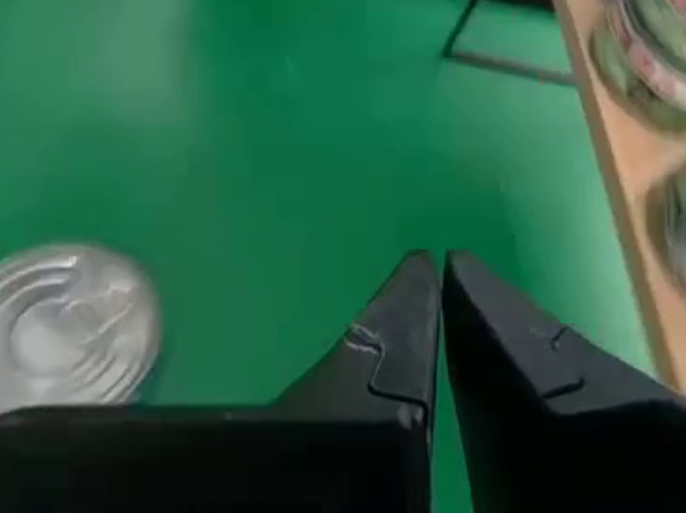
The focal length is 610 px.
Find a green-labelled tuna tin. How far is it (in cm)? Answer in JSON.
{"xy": [662, 95], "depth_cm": 27.2}
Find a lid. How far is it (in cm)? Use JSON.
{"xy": [51, 331], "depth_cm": 26.7}
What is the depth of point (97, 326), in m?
0.27
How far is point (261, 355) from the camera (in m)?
0.32
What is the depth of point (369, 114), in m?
0.43
